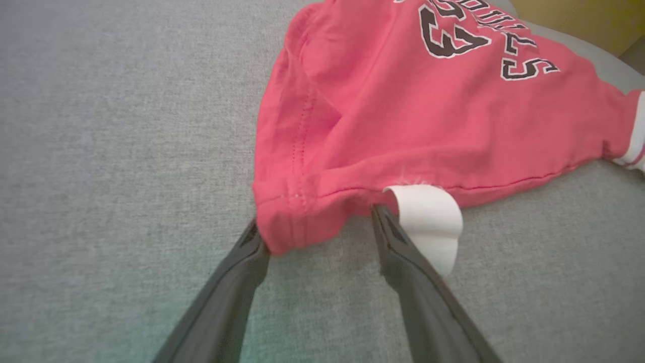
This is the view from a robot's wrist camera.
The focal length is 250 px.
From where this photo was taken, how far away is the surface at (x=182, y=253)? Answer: 97mm.
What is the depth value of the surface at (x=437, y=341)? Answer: 55mm.
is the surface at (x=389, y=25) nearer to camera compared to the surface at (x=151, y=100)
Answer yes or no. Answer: No.
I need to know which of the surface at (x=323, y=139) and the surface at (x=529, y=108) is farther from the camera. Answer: The surface at (x=529, y=108).
